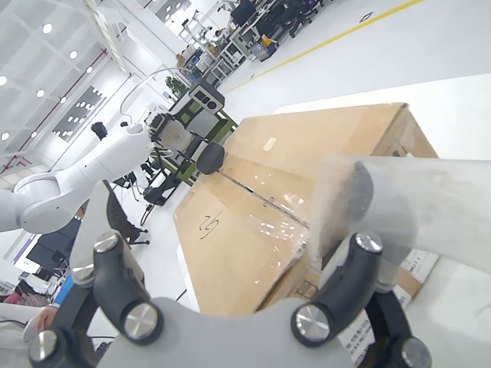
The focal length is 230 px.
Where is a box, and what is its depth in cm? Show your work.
Pixel: (241, 272)
Edge pixels: (197, 298), (369, 105)
Size in the image = sqrt((369 - 197)**2 + (298 - 105)**2) = 259 px
True size ~ 24.0 cm
Depth = focal length * true size / size in the image = 230 * 24.0 / 259 = 21.3 cm
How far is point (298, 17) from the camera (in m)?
3.816
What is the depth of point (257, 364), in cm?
5.1
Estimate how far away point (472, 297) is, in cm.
18.2
